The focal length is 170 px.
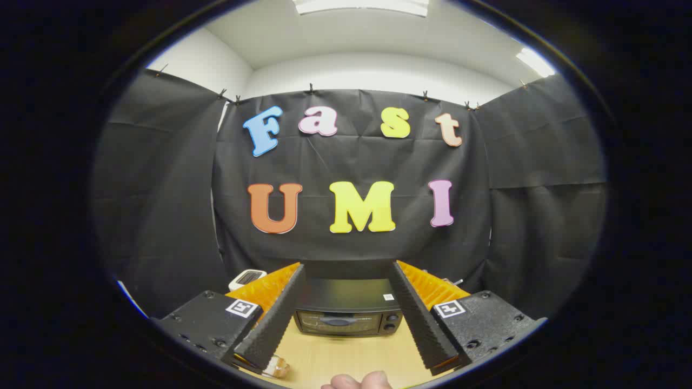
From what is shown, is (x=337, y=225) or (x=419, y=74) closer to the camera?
(x=337, y=225)

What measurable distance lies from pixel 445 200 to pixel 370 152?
569mm

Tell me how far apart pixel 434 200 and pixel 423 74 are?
1.53m

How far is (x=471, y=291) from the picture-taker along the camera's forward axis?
1.05 m

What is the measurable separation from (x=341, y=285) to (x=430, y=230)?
614mm

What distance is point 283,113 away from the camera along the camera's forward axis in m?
0.96

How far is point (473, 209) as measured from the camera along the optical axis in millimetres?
1033

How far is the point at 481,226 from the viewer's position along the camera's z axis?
40.18 inches

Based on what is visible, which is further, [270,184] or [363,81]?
[363,81]

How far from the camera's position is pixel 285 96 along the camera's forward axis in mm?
973

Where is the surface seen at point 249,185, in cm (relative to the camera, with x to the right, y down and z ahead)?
(-58.9, -7.6, 88.8)

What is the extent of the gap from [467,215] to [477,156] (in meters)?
0.57

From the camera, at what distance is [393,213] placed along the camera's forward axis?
3.036 ft

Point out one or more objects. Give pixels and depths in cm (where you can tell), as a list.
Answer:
- wooden table [351, 354]
- black toaster oven [346, 313]: 39.6 cm

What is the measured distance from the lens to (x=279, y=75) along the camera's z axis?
3.722ft

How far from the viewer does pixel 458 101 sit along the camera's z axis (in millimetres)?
1214

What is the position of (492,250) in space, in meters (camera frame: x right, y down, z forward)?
(1.217, 0.532, 1.042)
